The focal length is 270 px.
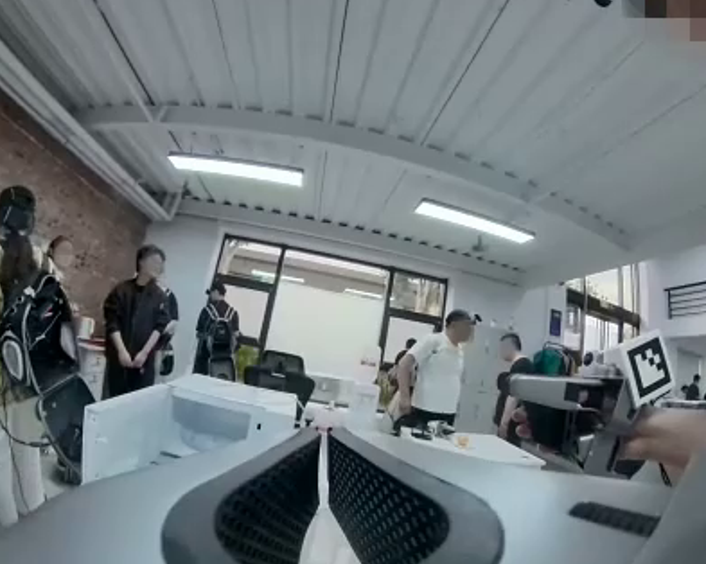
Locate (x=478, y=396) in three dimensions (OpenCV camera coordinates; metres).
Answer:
(1.762, 1.555, 3.432)

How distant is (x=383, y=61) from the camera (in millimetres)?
1433

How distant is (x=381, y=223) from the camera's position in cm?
363.3

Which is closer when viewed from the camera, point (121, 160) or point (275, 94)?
point (275, 94)

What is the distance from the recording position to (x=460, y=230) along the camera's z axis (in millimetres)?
3432

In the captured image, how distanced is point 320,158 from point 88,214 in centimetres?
270.3

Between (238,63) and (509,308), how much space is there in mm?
4766

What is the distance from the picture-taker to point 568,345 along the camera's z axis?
14.305 ft

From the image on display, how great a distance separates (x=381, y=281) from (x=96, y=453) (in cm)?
404.4

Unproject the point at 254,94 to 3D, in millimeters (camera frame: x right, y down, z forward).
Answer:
(-719, -1442, 1754)

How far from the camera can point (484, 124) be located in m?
1.762

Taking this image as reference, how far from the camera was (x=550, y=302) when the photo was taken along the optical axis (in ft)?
14.415

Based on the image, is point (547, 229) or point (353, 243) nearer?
point (547, 229)

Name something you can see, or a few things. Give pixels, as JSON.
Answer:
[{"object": "microwave", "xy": [212, 408]}]

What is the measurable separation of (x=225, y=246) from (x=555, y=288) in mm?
5810

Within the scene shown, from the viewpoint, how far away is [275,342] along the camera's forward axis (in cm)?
381.3

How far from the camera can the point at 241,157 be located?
8.344 ft

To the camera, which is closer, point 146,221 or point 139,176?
point 139,176
